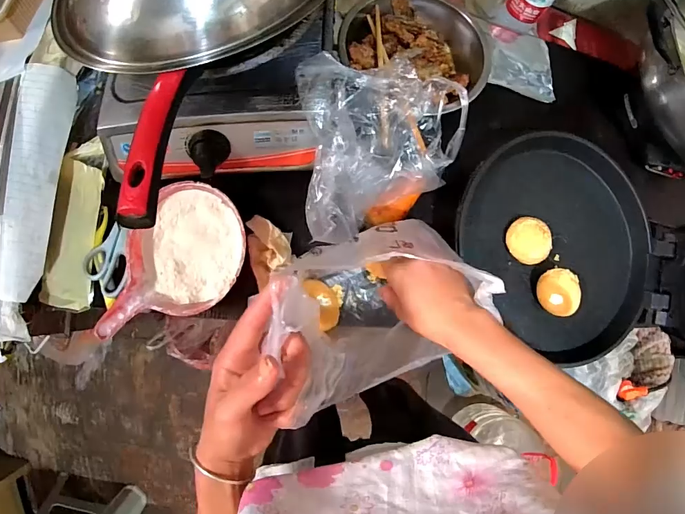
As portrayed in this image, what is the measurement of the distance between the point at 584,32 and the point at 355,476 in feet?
2.737

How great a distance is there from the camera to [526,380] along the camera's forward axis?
13.08 inches

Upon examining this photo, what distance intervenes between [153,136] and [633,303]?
652mm

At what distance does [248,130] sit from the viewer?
477 millimetres

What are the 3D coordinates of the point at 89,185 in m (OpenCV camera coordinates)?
(-0.363, -0.100, 0.518)

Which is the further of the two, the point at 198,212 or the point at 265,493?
the point at 198,212

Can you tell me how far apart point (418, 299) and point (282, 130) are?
24.9cm

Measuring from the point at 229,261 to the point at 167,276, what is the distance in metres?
0.088

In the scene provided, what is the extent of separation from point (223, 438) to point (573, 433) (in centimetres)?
28.4

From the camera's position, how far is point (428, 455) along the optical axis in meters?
0.331

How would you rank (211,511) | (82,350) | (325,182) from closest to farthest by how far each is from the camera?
(211,511), (325,182), (82,350)

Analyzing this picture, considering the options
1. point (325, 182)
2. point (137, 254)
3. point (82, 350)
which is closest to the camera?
point (325, 182)

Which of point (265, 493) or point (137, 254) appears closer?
point (265, 493)

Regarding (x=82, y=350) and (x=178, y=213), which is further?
(x=82, y=350)

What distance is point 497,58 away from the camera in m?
0.587

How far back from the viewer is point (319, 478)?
32.4 centimetres

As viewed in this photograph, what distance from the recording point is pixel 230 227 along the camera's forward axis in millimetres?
508

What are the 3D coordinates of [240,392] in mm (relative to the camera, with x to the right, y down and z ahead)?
(-71, 88, 269)

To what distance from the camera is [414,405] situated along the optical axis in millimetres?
619

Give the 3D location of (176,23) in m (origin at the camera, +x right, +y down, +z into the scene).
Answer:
(-0.173, -0.222, 0.346)

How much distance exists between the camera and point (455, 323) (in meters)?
0.379

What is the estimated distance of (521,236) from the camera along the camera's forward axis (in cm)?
50.9

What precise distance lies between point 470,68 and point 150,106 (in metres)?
0.449
